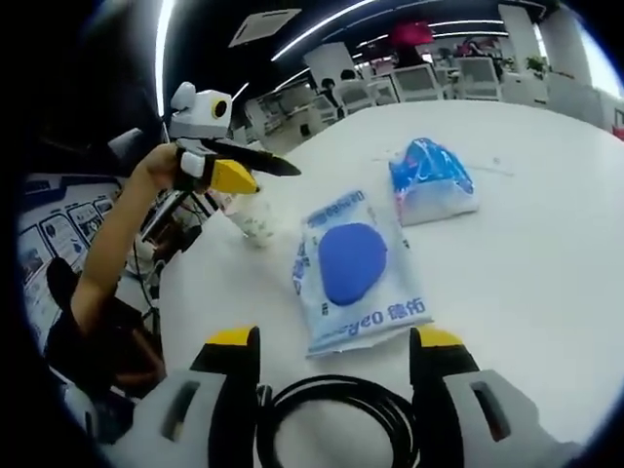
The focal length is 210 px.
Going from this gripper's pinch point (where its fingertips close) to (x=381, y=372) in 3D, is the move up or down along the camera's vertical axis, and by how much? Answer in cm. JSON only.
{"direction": "down", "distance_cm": 5.2}

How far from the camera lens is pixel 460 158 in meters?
0.298

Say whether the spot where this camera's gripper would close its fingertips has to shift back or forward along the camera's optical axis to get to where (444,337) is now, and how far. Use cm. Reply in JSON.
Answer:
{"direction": "back", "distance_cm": 4.7}

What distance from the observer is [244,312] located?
23.8cm

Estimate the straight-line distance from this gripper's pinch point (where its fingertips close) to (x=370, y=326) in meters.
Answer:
0.023

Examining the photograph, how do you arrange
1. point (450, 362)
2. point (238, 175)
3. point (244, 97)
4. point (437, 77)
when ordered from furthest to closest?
point (244, 97) → point (437, 77) → point (238, 175) → point (450, 362)

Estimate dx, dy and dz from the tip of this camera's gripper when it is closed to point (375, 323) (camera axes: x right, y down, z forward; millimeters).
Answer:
(20, 8, 13)

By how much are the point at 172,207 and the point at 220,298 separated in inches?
18.64

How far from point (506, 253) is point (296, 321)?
0.230m

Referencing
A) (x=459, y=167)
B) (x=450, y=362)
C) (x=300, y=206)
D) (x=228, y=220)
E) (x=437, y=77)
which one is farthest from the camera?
(x=437, y=77)

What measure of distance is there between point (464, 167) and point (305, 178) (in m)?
0.343

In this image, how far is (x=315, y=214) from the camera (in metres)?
0.302

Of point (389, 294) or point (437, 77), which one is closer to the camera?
point (389, 294)

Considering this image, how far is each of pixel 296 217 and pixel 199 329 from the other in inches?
9.84

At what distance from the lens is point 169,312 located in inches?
12.15

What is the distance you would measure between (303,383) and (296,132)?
507.8cm

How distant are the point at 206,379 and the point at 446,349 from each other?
10.0cm

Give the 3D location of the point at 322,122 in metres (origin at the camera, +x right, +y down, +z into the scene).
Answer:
(-0.223, -2.183, 3.476)

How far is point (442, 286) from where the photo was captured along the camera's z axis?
167 millimetres

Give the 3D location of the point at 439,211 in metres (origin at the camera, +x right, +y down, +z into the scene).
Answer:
(0.122, -0.031, 0.216)

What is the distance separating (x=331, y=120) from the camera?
320.5cm

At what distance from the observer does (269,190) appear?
1.689 feet

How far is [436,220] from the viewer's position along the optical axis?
22.5 cm

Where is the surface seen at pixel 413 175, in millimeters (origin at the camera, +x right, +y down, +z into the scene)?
(91, -70, 217)

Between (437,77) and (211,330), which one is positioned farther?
(437,77)

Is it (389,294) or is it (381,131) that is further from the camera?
(381,131)

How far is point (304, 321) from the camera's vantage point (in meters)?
0.199
